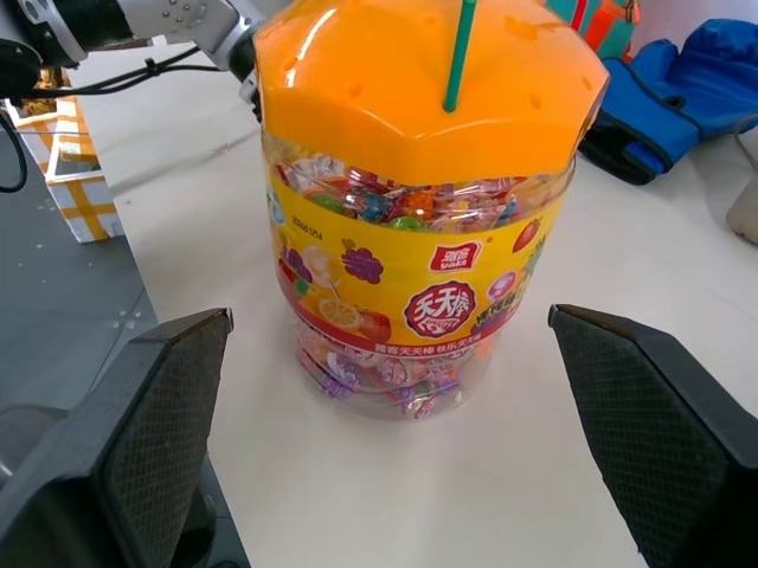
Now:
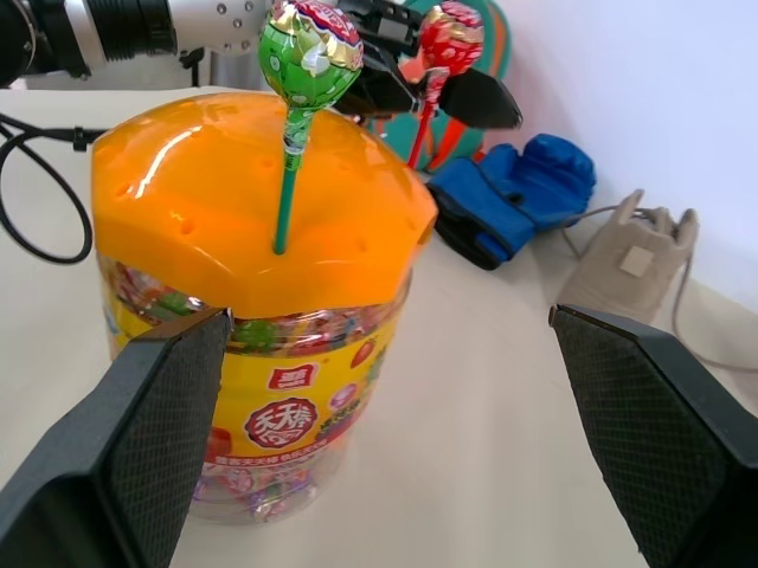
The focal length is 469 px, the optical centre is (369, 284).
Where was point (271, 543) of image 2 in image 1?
[421, 440]
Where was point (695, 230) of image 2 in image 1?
out of view
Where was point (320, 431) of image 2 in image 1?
[476, 323]
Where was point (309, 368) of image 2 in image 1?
[472, 247]
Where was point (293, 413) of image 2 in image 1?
[452, 299]
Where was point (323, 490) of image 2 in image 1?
[469, 396]
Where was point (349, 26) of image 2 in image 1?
out of view
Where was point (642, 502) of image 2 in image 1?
on the gripper
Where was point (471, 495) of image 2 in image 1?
hidden
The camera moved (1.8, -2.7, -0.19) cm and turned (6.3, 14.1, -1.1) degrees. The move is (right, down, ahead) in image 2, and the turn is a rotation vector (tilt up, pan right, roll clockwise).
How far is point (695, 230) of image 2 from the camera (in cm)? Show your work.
Match in image 1: out of view, so can't triangulate
Estimated depth ≈ 46.3 cm
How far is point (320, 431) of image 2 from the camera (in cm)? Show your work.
Match in image 1: (476, 323)
Lens distortion: small
Corrected for the turn = (476, 323) rotated by (-6.3, -14.1, 1.1) degrees = (358, 375)
Shift in y = 375 - 431 = -56 px
Pixels from centre = 375 - 284 = 91 px
Depth = (focal length * move down - pixels from centre * move ahead) / shift = (469 * (-2.7) - 91 * (-0.19)) / (-56) = (-1266.3 - (-17.29)) / (-56) = -1249.01 / (-56) = 22.3 cm
